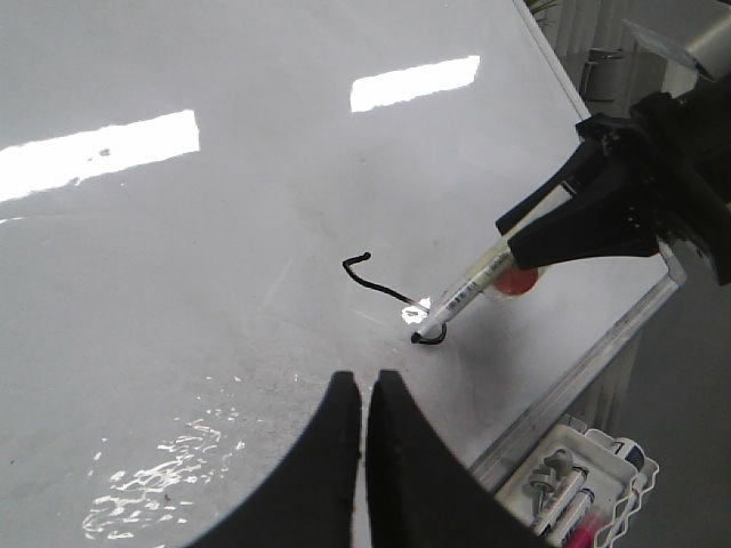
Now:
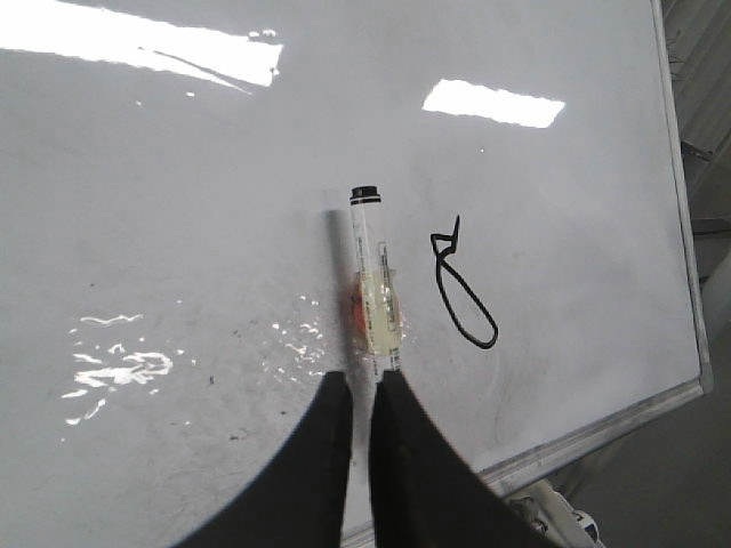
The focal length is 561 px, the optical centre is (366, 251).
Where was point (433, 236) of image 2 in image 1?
[345, 264]
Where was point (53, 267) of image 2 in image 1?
out of view
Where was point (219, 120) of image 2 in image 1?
[83, 254]
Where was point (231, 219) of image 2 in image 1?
[130, 340]
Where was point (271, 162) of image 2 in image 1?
[151, 269]
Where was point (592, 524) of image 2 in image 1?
[634, 446]
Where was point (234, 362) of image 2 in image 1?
[184, 470]
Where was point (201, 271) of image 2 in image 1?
[117, 401]
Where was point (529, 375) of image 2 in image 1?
[492, 347]
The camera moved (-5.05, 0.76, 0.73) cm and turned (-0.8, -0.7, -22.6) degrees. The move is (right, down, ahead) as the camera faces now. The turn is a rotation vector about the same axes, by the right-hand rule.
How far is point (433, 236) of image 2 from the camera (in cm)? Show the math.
Match in image 1: (345, 264)
Lens distortion: small
Without the rotation = (345, 264) rotated by (0.8, 0.7, 22.6) degrees = (350, 249)
Disparity in x = 350 − 433 = -83 px
Pixels from centre = 350 − 366 = -16 px
Depth = (focal length × move right − pixels from centre × move ahead) / disparity = (561 × (-5.05) − (-16) × 0.73) / (-83) = (-2833.05 − (-11.68)) / (-83) = -2821.37 / (-83) = 34.0 cm
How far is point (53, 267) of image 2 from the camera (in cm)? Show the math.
Match in image 1: out of view, so can't triangulate
Depth by eye ≈ 20.5 cm
